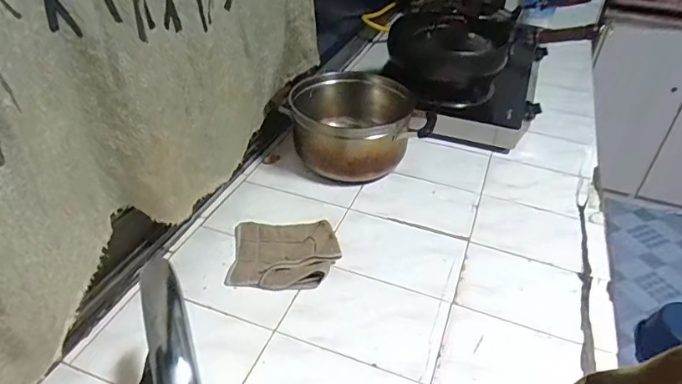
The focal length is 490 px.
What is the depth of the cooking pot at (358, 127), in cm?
99.3
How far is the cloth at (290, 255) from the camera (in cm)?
79.1
